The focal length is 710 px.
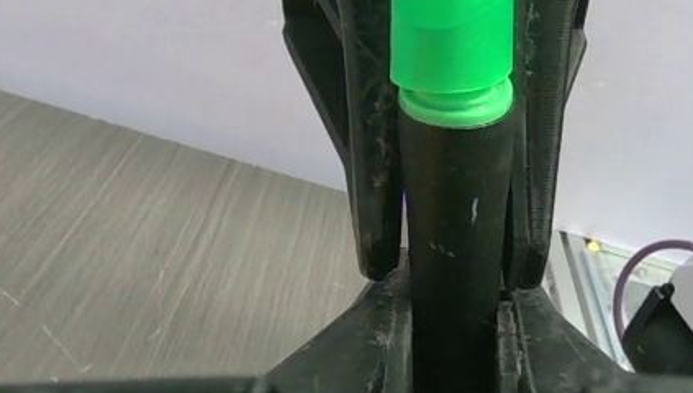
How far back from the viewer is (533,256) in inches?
4.54

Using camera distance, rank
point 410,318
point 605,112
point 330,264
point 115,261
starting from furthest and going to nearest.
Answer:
point 605,112 → point 330,264 → point 115,261 → point 410,318

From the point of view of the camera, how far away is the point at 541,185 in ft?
0.37

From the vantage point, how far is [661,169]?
0.70 meters

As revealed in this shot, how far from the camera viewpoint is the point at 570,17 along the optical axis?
0.11m

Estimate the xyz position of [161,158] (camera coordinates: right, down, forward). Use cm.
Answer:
(-16.1, -3.5, 66.7)

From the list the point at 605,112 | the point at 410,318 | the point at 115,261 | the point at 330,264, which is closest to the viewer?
the point at 410,318

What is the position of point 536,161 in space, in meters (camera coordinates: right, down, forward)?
(0.031, -0.006, 0.111)

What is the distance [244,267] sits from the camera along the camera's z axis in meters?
0.57

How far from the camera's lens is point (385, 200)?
10.7 centimetres

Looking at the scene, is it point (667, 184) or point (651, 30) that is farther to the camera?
point (667, 184)

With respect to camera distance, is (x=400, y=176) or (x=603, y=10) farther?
(x=603, y=10)

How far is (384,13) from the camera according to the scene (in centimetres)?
10.9

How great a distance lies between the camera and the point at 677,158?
2.270 ft

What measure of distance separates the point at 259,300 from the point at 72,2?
0.33 meters

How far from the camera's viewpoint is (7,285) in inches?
19.50

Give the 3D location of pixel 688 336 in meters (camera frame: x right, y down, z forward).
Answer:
(0.204, 0.084, 0.398)

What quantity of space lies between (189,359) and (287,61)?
30.4cm

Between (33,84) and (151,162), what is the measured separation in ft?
0.49

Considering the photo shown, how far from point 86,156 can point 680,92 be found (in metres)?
0.55

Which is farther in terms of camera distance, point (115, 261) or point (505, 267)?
point (115, 261)

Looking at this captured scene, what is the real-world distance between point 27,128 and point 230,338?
0.28 metres

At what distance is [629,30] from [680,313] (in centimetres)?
32.6
